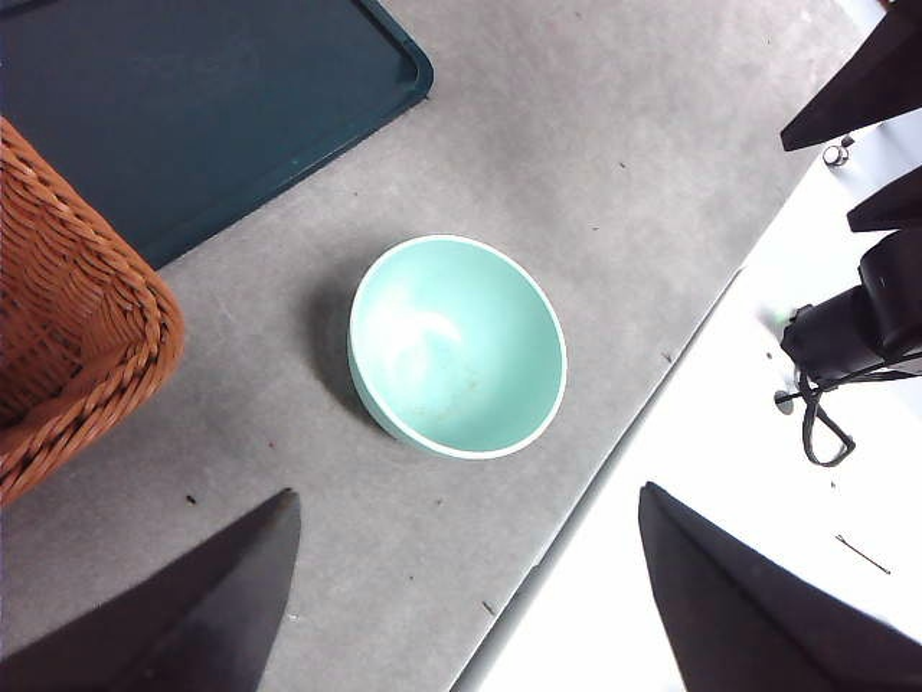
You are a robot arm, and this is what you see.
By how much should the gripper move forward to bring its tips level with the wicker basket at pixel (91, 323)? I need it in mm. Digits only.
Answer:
159
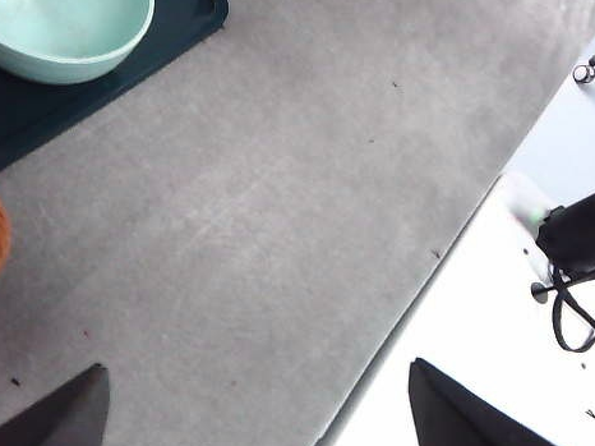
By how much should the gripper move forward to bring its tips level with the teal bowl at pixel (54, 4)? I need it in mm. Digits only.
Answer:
316
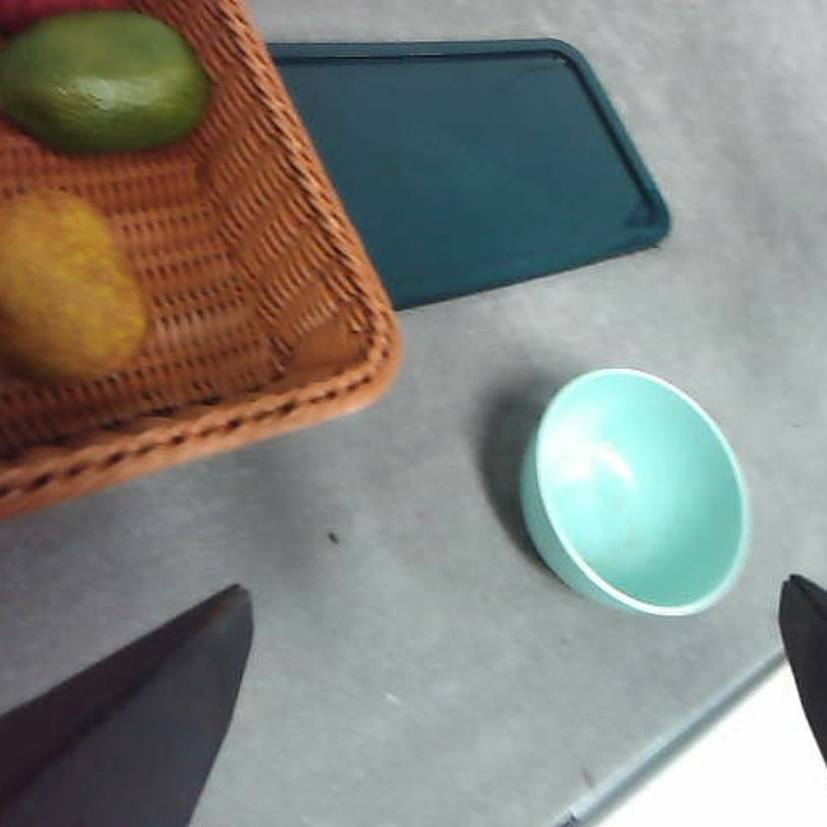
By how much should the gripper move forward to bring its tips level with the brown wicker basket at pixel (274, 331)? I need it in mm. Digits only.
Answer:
241
